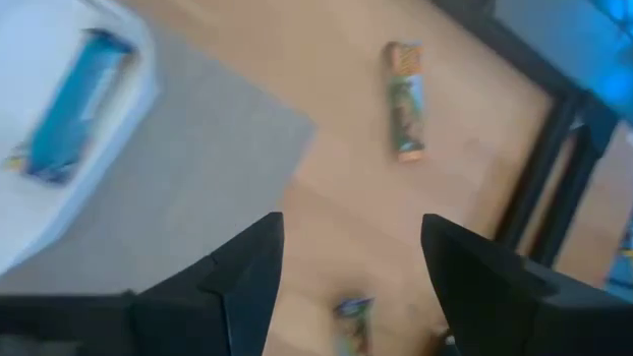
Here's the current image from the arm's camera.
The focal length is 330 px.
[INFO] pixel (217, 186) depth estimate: 0.297 m
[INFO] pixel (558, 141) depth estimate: 0.383 m
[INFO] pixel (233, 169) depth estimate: 0.301 m
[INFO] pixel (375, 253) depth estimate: 0.335 m
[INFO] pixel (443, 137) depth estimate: 0.360 m
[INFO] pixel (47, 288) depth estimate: 0.261 m
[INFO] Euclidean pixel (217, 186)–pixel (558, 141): 0.388 m
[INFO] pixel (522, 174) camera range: 0.387 m
